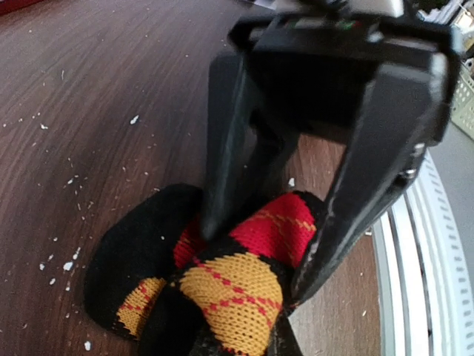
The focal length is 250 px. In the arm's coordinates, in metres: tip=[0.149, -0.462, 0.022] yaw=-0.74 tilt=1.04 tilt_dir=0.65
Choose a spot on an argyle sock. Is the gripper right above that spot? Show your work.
Argyle sock: pixel (218, 308)
Spot straight below the gripper: (246, 312)
Error right in the image ≈ -0.018 m
Error up in the image ≈ -0.001 m
Image right, in the arm's axes = (cos(yaw), sin(yaw)) = (cos(-0.74), sin(-0.74)) = (0.738, -0.674)
Image up, in the arm's axes = (-sin(yaw), cos(yaw)) = (0.674, 0.738)
Move = error right × image right + error up × image up = -0.018 × (0.738, -0.674) + (-0.001) × (0.674, 0.738) = (-0.014, 0.011) m
Target = tip + move = (0.149, -0.462) + (-0.014, 0.011) = (0.135, -0.451) m
Length of the move = √((-0.014)² + 0.011²) = 0.018 m
Lined up (within 0.02 m)? 0.018 < 0.02, so yes
